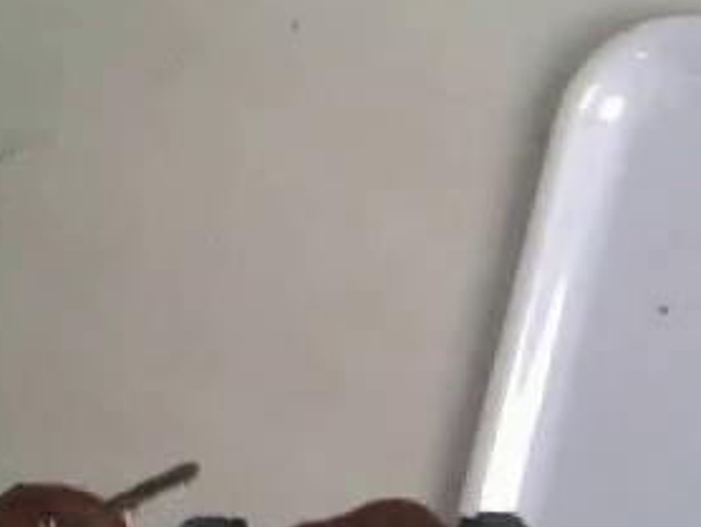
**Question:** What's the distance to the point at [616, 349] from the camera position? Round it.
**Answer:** 33 centimeters

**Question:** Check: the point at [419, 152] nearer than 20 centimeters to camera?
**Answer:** no

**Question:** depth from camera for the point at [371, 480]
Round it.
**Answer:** 37 centimeters

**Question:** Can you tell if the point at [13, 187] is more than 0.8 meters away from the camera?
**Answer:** no

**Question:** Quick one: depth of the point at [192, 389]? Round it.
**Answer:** 42 centimeters

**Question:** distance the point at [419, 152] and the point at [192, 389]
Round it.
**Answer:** 11 centimeters

